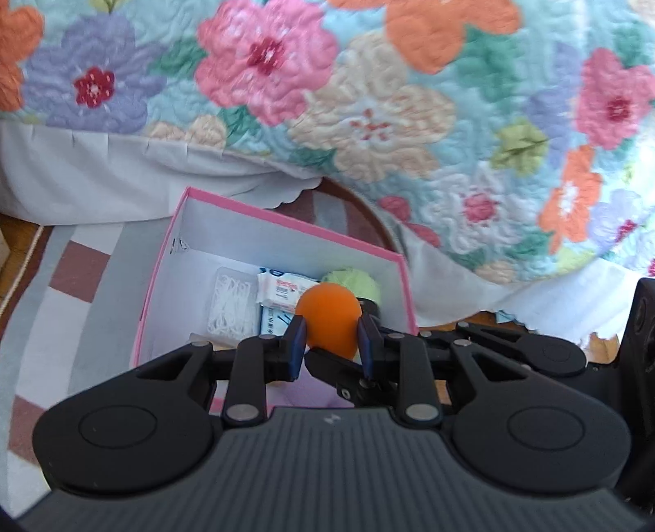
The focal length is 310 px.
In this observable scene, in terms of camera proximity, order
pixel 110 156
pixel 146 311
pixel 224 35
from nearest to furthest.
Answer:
pixel 146 311
pixel 224 35
pixel 110 156

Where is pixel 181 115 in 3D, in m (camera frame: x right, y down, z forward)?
(-0.170, -0.157, 0.293)

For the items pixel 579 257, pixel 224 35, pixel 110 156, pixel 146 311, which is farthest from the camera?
pixel 579 257

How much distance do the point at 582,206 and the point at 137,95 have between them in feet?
2.004

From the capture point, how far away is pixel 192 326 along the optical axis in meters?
0.320

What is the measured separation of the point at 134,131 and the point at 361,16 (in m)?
0.265

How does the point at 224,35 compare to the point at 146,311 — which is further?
the point at 224,35

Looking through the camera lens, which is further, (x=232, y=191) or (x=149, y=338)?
(x=232, y=191)

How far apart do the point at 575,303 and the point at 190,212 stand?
71.5 cm

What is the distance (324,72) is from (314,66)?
0.012 m

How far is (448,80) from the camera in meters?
0.227

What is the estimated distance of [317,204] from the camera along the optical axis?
0.475m

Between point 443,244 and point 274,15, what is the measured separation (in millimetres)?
346

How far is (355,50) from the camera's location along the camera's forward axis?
22.7 cm

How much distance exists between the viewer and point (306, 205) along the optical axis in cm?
47.5

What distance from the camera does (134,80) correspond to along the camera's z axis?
22.9 centimetres

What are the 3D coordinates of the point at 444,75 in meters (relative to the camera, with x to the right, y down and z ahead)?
(0.101, -0.157, 0.224)

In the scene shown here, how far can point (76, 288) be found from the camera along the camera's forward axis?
262 millimetres

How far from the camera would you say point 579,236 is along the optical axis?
1.168ft

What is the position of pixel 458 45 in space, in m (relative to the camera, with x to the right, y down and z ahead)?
(0.109, -0.177, 0.199)

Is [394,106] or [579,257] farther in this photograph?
[579,257]

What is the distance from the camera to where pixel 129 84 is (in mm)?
229

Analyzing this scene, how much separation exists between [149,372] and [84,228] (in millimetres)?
355
